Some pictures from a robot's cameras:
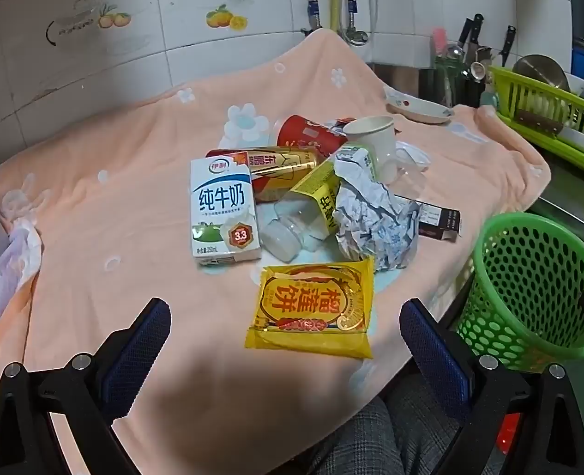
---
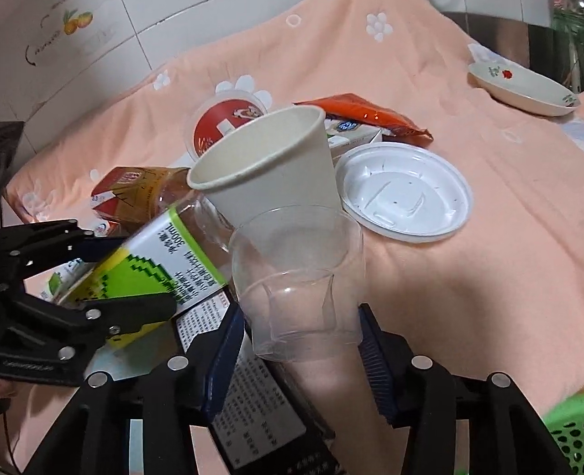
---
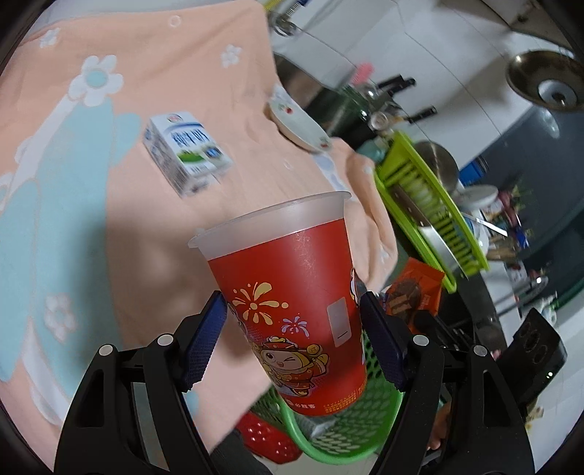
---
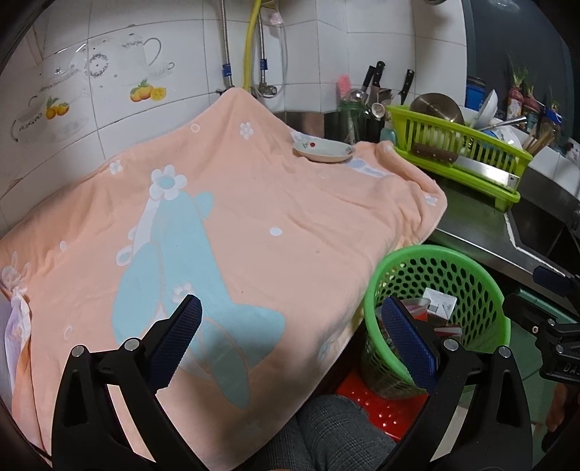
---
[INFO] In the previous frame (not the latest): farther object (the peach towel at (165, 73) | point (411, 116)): point (411, 116)
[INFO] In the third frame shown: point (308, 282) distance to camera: 85 mm
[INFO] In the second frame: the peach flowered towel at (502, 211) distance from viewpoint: 154 mm
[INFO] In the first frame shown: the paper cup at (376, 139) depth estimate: 327 mm
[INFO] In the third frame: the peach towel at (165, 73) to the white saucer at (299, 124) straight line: 346 mm
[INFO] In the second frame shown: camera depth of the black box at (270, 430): 97 mm
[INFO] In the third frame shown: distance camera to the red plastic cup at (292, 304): 85 mm
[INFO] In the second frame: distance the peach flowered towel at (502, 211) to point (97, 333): 247 mm
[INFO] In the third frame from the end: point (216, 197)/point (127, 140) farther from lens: point (127, 140)
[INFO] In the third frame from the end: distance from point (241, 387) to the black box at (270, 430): 25 mm
